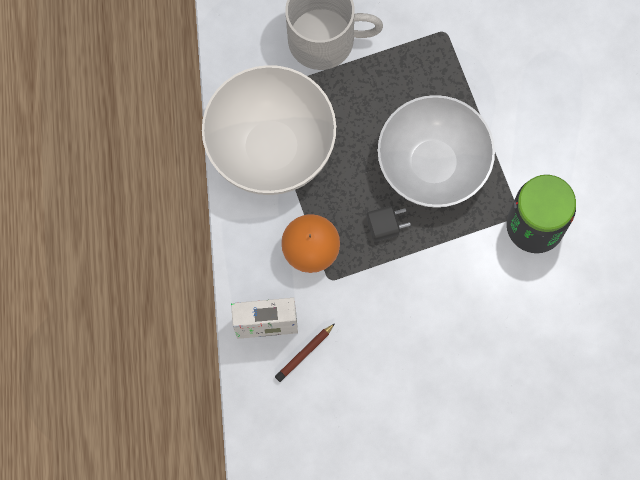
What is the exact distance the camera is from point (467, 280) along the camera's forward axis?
182.6cm

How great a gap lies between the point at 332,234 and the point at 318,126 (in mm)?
154

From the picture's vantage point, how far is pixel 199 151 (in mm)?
2691

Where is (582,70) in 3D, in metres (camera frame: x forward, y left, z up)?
(1.893, -0.340, 0.219)

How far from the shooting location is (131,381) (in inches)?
101.84

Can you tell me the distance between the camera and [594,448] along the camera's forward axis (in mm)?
1772

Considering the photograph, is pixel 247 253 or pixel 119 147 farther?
pixel 119 147

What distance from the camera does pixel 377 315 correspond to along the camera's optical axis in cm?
181.6

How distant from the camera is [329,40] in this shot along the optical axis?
1807mm

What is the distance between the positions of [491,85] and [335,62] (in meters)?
0.204

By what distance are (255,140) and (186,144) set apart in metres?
0.843

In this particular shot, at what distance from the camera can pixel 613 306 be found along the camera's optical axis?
181.5 cm

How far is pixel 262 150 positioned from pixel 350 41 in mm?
179

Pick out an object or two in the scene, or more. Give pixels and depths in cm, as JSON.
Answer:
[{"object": "jar", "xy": [541, 213], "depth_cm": 172.7}, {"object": "pen", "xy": [303, 353], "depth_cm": 179.5}]

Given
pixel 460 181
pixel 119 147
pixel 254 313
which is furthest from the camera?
pixel 119 147

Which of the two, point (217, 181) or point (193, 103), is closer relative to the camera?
point (217, 181)

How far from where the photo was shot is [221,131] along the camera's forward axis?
1851mm

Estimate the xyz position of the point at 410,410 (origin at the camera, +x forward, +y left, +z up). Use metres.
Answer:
(1.786, -0.111, -0.208)
